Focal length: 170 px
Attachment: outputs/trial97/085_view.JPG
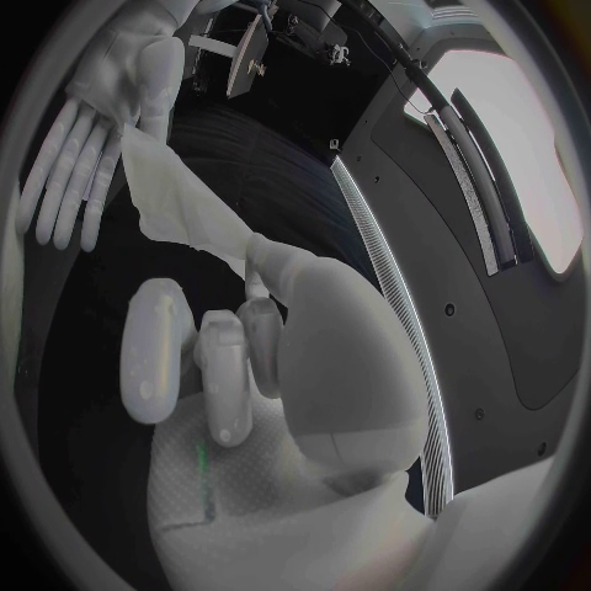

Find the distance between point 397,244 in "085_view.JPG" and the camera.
About 1.32 meters.
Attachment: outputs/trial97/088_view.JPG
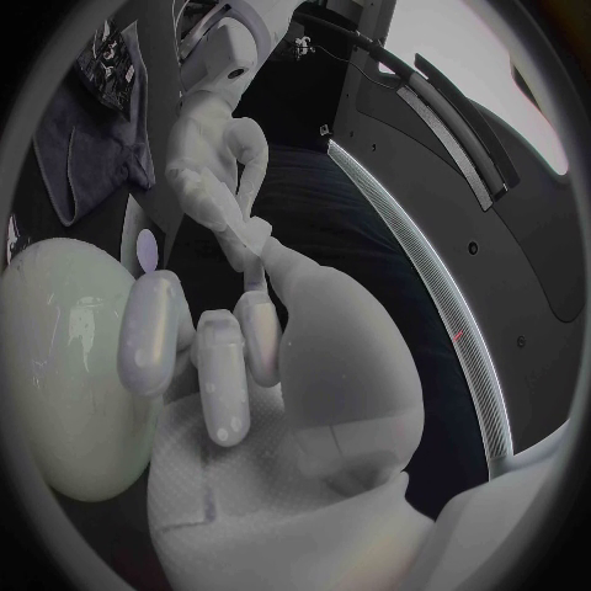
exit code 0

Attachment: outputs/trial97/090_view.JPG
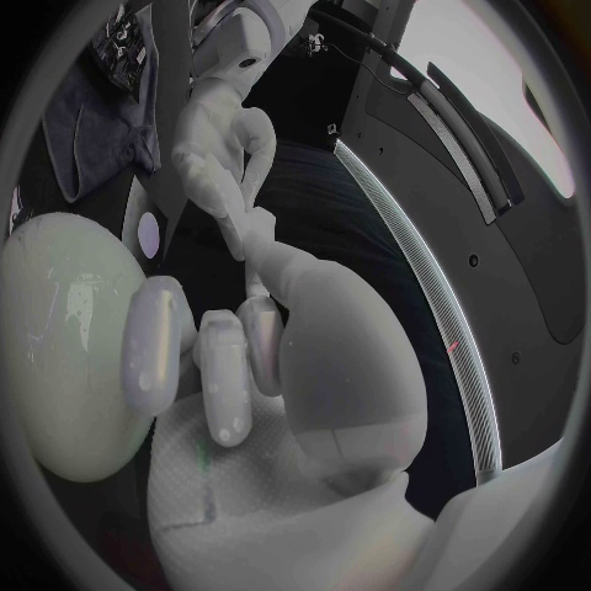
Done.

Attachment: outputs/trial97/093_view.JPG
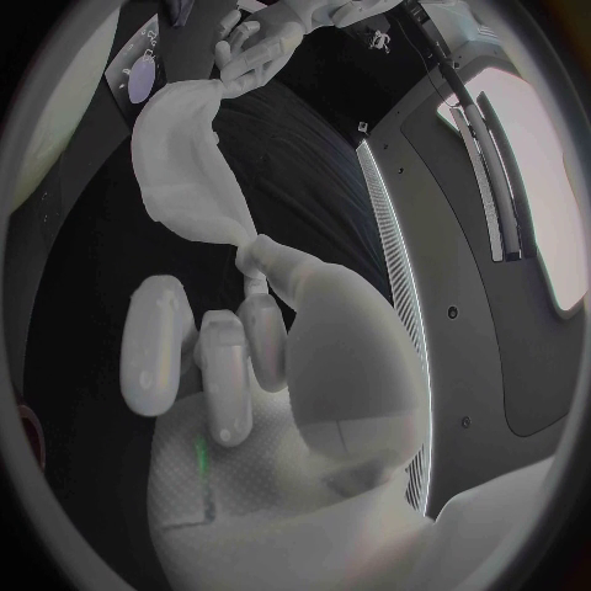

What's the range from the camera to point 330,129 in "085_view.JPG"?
About 1.89 meters.
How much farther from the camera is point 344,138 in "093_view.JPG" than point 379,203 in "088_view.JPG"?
0.46 meters.
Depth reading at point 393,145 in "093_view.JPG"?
About 1.52 meters.
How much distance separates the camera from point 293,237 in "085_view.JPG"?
About 1.05 meters.
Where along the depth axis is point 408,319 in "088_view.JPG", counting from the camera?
About 0.97 meters.
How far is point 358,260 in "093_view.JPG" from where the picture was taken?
About 1.18 meters.
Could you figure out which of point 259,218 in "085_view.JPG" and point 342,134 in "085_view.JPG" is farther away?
Point 342,134 in "085_view.JPG".
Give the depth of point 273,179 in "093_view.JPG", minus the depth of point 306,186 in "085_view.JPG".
-0.60 meters.
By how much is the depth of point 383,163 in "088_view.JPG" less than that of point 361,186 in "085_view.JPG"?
0.36 meters.
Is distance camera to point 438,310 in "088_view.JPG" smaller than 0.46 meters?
No.
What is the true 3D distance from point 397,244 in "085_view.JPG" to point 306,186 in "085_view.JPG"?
About 0.97 meters.
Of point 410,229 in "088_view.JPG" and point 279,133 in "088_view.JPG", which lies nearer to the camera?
Point 410,229 in "088_view.JPG".
